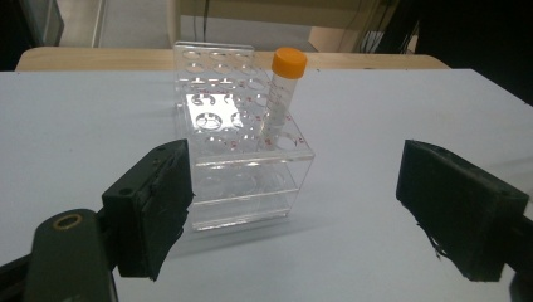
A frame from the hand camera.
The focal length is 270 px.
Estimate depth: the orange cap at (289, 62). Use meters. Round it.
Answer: 0.16 m.
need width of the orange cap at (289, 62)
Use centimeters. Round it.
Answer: roughly 2 cm
